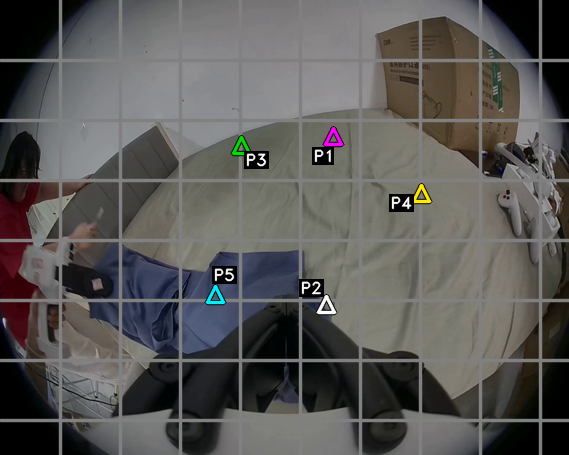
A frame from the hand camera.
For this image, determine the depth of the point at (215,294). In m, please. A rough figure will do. 0.24 m
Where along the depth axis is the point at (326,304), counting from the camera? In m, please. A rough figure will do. 0.20 m
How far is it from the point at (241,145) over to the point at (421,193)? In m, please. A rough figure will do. 0.77 m
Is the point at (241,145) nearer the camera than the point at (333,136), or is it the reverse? the point at (333,136)
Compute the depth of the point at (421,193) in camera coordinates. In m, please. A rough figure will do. 0.27 m
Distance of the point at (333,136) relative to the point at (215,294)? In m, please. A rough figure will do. 0.60 m
